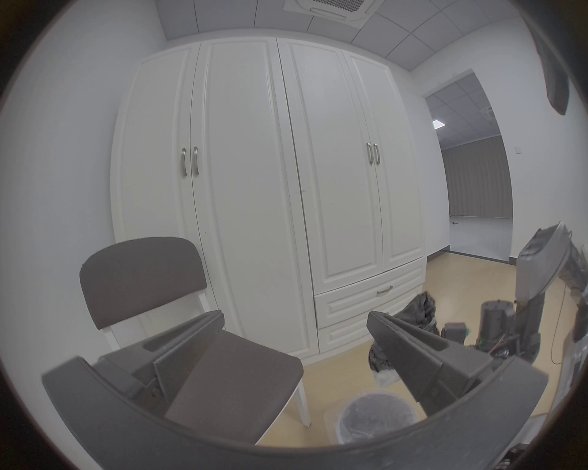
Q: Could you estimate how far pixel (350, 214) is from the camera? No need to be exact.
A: ~67 cm
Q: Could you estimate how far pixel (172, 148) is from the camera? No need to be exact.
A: ~46 cm
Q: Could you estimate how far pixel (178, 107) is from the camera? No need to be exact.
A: ~44 cm
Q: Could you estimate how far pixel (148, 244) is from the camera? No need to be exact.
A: ~37 cm
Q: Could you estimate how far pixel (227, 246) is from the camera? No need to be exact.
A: ~56 cm
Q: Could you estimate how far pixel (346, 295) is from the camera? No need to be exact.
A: ~69 cm
